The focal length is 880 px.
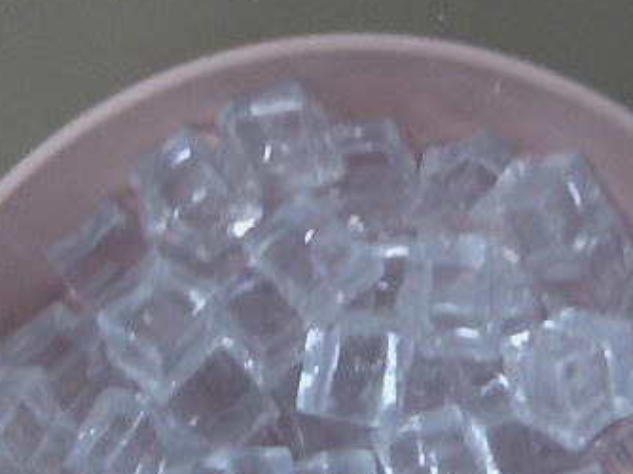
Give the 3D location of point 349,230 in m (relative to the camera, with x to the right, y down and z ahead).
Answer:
(0.008, -0.002, 0.205)

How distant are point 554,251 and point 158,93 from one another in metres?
0.093

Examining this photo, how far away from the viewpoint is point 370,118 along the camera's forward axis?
20.2 centimetres

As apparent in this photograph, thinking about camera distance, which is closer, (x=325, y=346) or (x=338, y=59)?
(x=338, y=59)

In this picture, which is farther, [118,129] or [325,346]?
[325,346]

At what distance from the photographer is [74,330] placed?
205 mm

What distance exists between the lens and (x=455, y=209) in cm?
20.7

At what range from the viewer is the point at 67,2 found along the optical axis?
280mm

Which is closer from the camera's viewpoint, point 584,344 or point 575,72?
point 584,344

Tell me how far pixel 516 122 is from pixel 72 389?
0.381 feet

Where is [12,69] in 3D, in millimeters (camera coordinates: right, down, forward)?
(-98, -54, 280)

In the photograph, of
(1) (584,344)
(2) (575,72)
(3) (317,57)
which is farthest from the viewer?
(2) (575,72)

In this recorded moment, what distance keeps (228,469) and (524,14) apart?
162mm

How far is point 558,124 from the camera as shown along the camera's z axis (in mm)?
185

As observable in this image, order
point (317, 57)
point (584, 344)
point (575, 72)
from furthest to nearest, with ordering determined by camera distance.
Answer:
point (575, 72) → point (584, 344) → point (317, 57)

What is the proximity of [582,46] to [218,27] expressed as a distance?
0.114 metres

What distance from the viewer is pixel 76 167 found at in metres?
0.188

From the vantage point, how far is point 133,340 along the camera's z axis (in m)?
0.206

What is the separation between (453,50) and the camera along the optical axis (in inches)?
6.73

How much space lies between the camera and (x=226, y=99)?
187 millimetres

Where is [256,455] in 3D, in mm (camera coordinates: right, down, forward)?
(-14, 50, 209)

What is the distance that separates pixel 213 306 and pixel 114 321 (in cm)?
2.3
